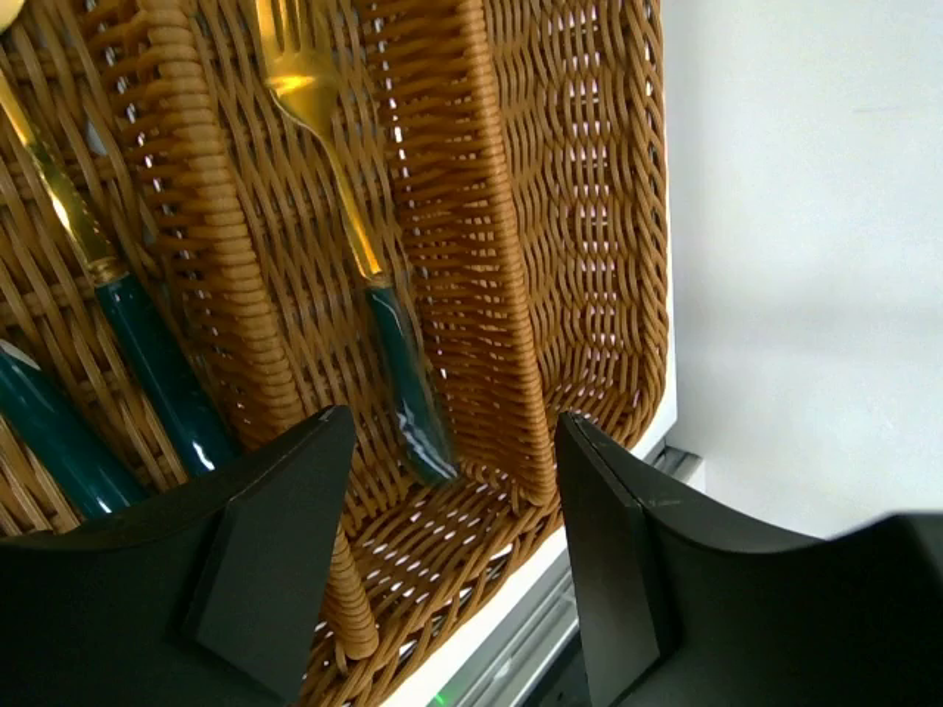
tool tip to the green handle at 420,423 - 74 mm
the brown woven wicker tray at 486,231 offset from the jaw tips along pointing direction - 69 mm
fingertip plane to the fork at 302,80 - 95 mm
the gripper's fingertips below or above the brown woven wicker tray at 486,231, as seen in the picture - below
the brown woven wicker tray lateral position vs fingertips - right: 10 mm
